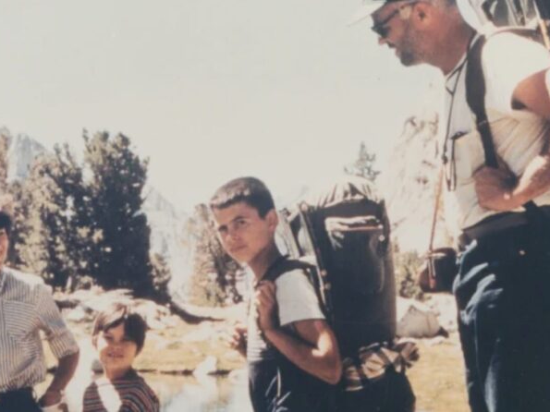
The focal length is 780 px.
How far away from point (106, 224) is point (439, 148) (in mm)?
28826

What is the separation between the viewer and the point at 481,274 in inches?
94.6

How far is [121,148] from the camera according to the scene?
103 ft

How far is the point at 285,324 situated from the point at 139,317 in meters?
1.12

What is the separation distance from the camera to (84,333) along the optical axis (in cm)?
1911

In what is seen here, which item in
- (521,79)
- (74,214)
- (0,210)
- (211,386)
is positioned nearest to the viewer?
(521,79)

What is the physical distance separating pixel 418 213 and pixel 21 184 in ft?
120

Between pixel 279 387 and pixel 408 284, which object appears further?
pixel 408 284

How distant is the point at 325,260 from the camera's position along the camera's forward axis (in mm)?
2710

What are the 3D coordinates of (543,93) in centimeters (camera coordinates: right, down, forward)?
(72, -30, 212)

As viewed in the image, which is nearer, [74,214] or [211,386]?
[211,386]

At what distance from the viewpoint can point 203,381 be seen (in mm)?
14823

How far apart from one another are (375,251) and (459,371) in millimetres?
11659

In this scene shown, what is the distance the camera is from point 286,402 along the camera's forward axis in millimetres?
2778

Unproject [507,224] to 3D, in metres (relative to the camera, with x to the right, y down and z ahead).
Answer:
(0.69, 0.06, 2.34)

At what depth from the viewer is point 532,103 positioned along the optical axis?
215 cm

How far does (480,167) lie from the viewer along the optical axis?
232cm

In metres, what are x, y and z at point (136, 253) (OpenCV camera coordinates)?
(-5.35, 1.84, 30.16)

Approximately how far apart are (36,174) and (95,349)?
103 ft

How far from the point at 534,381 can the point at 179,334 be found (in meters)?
18.2

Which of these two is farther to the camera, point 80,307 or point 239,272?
point 239,272

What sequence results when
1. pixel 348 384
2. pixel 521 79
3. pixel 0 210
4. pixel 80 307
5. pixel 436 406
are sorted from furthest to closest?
1. pixel 80 307
2. pixel 436 406
3. pixel 0 210
4. pixel 348 384
5. pixel 521 79

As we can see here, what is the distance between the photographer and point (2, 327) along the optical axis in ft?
11.5
